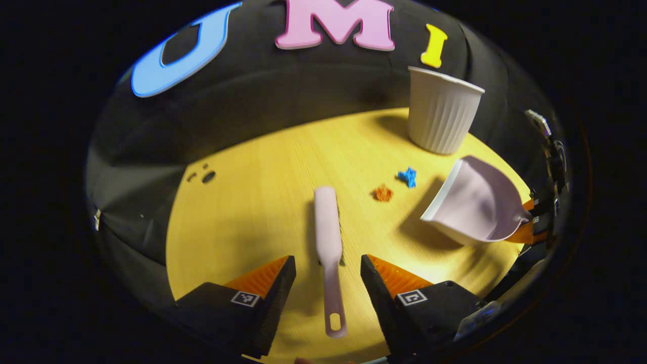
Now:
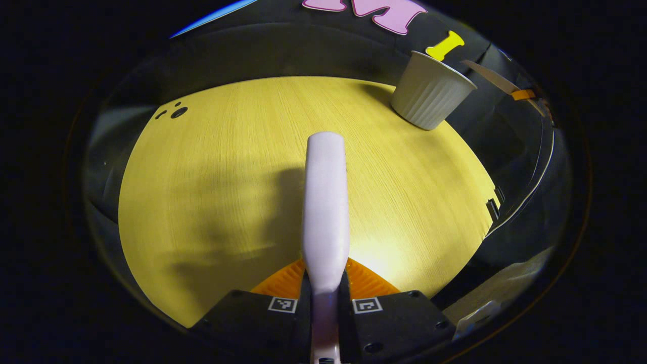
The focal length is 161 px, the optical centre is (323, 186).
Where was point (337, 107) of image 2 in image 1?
[356, 152]
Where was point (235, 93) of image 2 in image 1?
[256, 148]
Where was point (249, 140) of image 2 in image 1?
[276, 200]
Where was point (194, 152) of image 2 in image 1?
[227, 212]
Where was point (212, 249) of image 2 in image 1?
hidden
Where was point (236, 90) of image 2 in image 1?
[256, 145]
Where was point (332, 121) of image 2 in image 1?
[353, 168]
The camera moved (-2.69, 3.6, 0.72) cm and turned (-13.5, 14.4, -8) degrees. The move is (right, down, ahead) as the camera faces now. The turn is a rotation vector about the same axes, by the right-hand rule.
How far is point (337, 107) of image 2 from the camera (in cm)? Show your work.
Match in image 1: (356, 152)
Lens distortion: too large to triangulate
Estimated depth ≈ 32.2 cm
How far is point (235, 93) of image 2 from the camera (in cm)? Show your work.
Match in image 1: (256, 148)
Lens distortion: too large to triangulate
Estimated depth ≈ 30.4 cm
